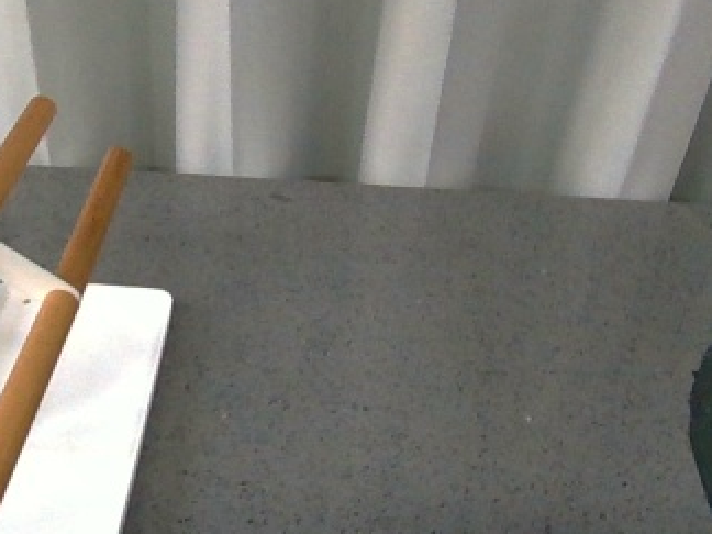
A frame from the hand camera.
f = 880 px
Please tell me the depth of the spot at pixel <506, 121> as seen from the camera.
71.3 centimetres
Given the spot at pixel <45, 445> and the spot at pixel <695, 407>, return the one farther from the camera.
the spot at pixel <45, 445>
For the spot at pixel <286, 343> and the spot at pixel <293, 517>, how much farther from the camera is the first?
10.3 centimetres
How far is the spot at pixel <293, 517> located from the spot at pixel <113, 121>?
38.7 centimetres
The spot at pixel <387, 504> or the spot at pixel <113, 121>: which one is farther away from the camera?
the spot at pixel <113, 121>
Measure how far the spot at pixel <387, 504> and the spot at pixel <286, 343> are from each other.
12.7 centimetres
